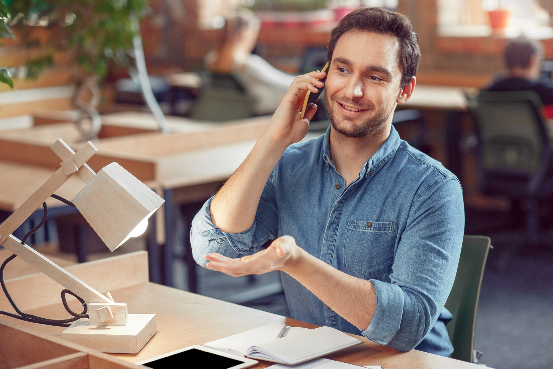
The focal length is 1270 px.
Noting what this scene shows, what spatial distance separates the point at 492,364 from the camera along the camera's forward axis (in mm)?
4883

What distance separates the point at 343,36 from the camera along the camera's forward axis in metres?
2.83

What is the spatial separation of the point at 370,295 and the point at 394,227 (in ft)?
1.14

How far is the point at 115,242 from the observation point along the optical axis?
6.86 feet

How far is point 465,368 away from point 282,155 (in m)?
1.05

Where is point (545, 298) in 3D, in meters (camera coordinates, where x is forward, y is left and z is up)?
(6.20, -1.31, -0.55)

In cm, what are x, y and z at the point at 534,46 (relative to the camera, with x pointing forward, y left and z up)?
(735, -149, 80)

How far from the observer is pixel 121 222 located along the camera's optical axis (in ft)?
6.89

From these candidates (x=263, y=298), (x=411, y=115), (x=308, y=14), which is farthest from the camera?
(x=308, y=14)

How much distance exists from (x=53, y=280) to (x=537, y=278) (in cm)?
446

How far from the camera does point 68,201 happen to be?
2.42m

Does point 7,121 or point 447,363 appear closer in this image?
point 447,363

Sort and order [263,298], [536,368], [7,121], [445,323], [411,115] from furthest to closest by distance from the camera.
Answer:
[7,121] > [411,115] > [263,298] > [536,368] > [445,323]

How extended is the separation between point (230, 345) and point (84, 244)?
3.27 meters

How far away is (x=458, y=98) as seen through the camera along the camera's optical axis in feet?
28.5

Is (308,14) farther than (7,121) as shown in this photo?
Yes

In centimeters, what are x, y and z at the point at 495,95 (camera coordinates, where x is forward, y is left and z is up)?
(684, -117, 48)

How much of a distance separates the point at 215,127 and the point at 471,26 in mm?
4594

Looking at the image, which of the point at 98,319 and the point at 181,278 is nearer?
the point at 98,319

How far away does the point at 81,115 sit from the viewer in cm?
632

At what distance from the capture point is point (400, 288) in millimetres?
2396

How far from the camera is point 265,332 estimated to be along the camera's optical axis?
95.9 inches

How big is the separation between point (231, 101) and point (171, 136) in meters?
1.68
